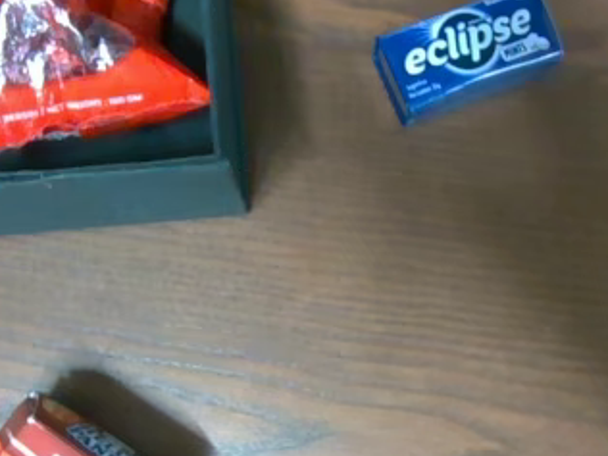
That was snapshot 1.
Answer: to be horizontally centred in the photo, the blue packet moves left.
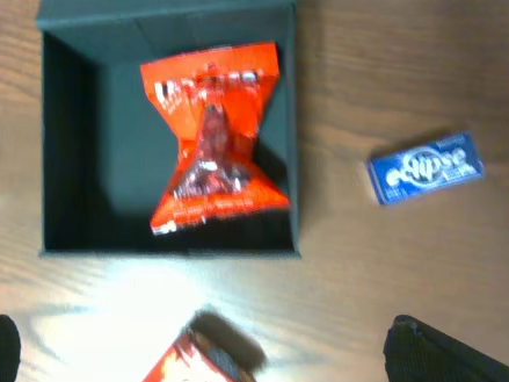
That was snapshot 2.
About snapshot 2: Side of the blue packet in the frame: right.
